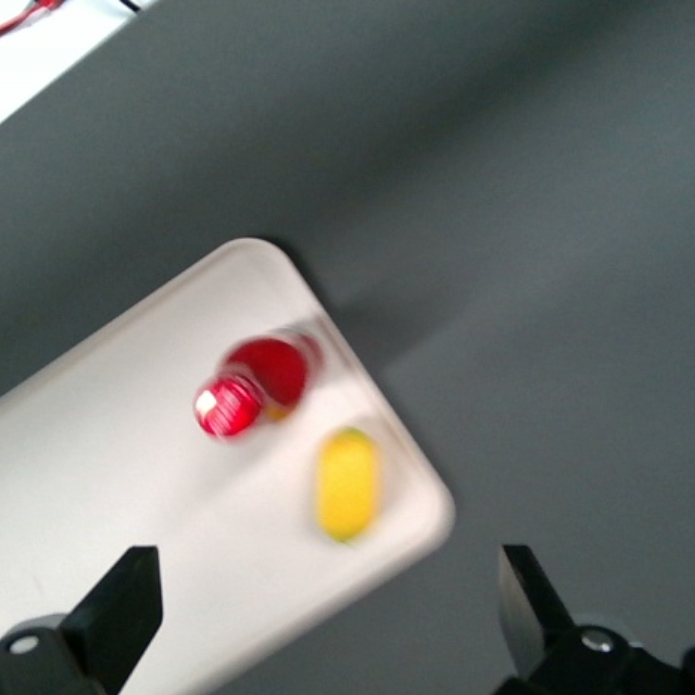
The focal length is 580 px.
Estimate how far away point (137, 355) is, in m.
0.43
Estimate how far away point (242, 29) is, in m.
0.40
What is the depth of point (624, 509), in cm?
44.3
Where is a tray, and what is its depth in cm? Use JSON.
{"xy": [55, 522], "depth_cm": 43.8}
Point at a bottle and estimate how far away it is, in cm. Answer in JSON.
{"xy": [251, 392], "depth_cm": 29.6}
